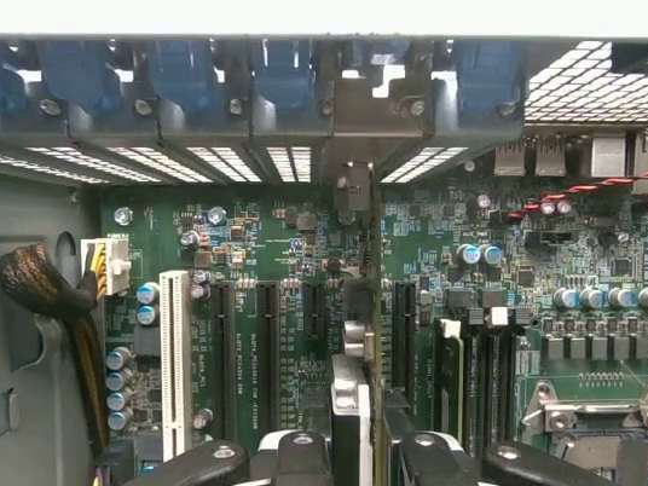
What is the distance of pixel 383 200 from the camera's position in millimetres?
217

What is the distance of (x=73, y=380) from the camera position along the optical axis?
198mm

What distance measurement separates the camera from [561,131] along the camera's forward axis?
193mm

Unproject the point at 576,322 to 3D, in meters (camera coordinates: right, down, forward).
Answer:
(0.118, 0.037, 0.219)

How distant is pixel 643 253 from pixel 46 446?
26.9 centimetres

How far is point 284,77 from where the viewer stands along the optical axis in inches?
3.75

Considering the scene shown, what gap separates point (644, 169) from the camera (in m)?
0.190

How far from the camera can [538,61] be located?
4.37 inches

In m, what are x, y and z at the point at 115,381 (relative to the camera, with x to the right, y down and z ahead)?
(-0.092, 0.061, 0.207)

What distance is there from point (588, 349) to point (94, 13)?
0.756 ft

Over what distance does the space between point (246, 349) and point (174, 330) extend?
0.109 ft

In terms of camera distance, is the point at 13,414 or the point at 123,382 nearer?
the point at 13,414

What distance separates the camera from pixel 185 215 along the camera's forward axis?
0.214 m

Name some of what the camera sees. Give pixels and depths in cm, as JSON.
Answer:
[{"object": "gpu", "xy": [353, 423], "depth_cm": 13.2}, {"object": "motherboard", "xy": [278, 242], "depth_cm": 21.6}]

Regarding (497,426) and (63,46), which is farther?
(497,426)

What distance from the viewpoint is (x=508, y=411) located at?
0.215 m

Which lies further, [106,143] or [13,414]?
[13,414]
